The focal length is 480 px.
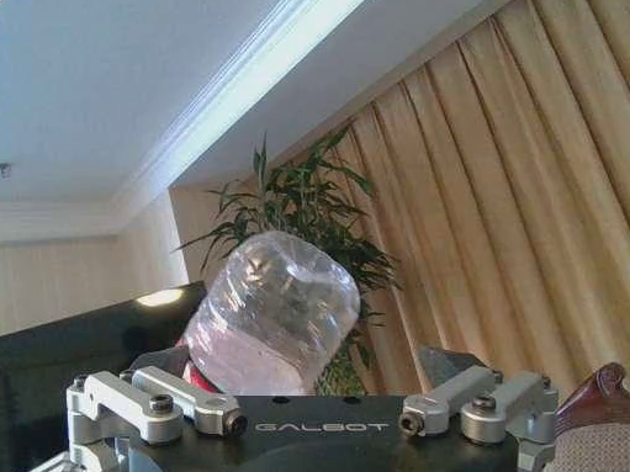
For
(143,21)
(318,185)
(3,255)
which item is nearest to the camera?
(143,21)

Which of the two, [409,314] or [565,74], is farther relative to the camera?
[409,314]

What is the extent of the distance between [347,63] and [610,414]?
160.3 cm

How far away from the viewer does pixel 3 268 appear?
2.832 m

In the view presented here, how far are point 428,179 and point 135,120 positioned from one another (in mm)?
1524

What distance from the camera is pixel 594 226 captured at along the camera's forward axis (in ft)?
6.395

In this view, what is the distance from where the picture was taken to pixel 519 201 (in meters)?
2.154

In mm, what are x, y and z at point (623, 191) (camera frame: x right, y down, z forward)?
(1151, -166, 1877)

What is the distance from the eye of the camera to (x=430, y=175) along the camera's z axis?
8.041ft

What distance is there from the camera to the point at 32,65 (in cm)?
181.2

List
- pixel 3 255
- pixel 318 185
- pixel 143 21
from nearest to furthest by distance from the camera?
pixel 143 21, pixel 318 185, pixel 3 255

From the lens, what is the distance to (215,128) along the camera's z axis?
2390 millimetres

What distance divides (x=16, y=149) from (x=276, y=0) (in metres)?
1.499

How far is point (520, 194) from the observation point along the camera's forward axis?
2.148m

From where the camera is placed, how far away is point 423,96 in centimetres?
246.0

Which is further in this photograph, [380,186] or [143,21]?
[380,186]

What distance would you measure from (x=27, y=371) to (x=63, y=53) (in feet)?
4.973

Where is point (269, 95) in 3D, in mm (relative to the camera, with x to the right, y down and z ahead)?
(-204, -625, 2144)

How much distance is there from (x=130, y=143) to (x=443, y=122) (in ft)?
5.491

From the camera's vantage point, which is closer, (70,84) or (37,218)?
(70,84)

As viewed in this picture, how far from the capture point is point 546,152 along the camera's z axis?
6.776 ft

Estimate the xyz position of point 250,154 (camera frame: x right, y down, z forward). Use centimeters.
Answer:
(-36.3, -45.9, 271.1)

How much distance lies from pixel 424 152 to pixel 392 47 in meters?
0.568
